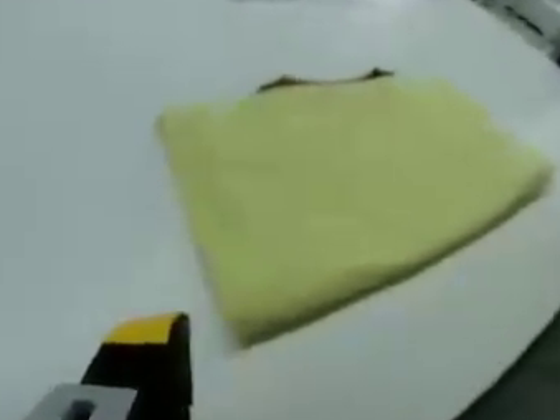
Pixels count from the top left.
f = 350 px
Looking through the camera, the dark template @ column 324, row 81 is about 35.8cm away.
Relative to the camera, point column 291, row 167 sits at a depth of 27.6cm.
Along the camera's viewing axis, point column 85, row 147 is 26.6cm out.
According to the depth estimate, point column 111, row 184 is 25.0cm from the camera.
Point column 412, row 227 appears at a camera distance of 25.8cm.
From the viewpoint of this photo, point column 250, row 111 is 30.9cm away.
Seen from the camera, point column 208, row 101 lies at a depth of 31.8cm.
